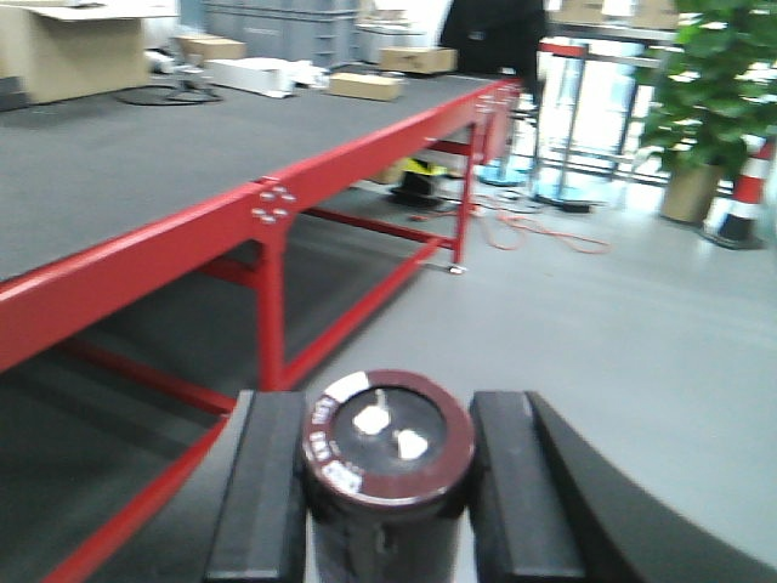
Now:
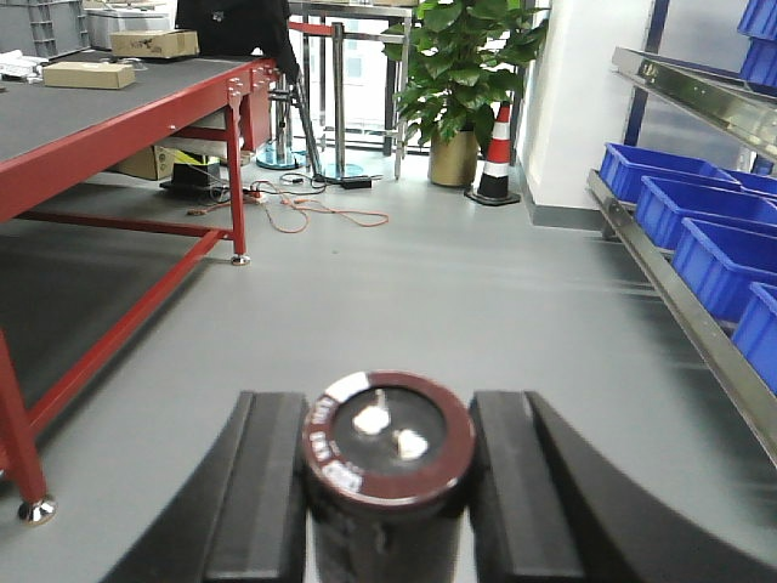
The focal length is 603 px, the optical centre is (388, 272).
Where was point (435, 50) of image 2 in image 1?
[694, 76]
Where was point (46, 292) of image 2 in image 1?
[286, 272]
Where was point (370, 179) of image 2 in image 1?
[592, 204]
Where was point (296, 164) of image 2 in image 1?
[516, 182]
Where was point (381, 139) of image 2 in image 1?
[609, 164]
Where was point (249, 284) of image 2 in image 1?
[460, 294]
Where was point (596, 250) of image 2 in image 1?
out of view
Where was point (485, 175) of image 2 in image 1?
[730, 215]
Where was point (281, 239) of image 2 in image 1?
[494, 255]
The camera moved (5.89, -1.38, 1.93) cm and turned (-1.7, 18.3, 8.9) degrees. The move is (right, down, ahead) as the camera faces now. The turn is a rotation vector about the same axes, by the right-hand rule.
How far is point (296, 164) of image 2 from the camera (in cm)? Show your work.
Same point in image 1: (516, 182)
Lens distortion: small
Without the rotation = (516, 182) rotated by (1.7, -18.3, -8.9) degrees = (305, 161)
Disparity in x = 305 - 296 = 9 px, too small to triangulate
Depth by eye: about 351.8 cm
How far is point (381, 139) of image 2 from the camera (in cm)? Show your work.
Same point in image 1: (609, 164)
Lens distortion: small
Without the rotation = (609, 164) rotated by (1.7, -18.3, -8.9) degrees = (389, 135)
Disparity in x = 389 - 381 = 8 px, too small to triangulate
Depth by eye: about 387.7 cm
